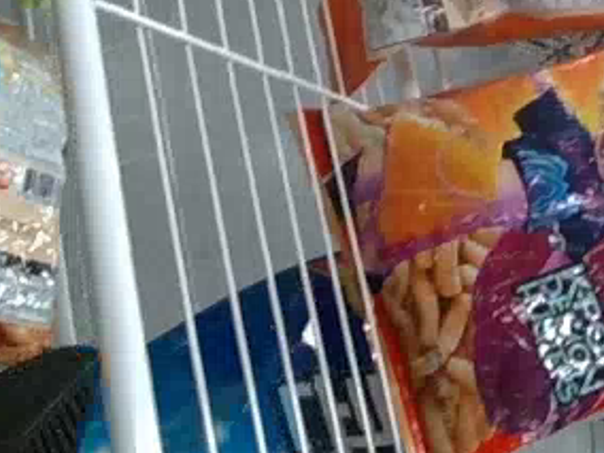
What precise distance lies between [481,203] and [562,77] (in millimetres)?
71

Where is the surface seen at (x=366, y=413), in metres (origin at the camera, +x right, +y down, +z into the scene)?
(0.030, 0.083, 0.382)

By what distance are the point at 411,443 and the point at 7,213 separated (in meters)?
0.270

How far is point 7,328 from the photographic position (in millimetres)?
498

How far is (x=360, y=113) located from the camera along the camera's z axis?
1.218 ft

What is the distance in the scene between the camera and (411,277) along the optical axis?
351mm

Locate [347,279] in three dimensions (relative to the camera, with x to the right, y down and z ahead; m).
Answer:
(0.021, 0.023, 0.377)

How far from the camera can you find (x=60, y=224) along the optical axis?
1.896 feet

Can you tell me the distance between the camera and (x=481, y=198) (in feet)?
1.144

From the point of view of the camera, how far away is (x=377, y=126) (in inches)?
14.42

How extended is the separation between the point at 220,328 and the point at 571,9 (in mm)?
225

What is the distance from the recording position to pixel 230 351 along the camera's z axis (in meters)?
0.418

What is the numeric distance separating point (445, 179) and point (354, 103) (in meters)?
0.066

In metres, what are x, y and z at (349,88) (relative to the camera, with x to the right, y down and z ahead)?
(0.023, -0.066, 0.395)

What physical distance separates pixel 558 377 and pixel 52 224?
12.49 inches

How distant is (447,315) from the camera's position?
34.4cm

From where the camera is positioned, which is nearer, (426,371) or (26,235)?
(426,371)

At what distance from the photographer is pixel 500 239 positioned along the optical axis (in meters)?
0.344

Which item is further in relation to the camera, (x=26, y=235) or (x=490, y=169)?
(x=26, y=235)

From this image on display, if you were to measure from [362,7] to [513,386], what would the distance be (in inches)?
7.14
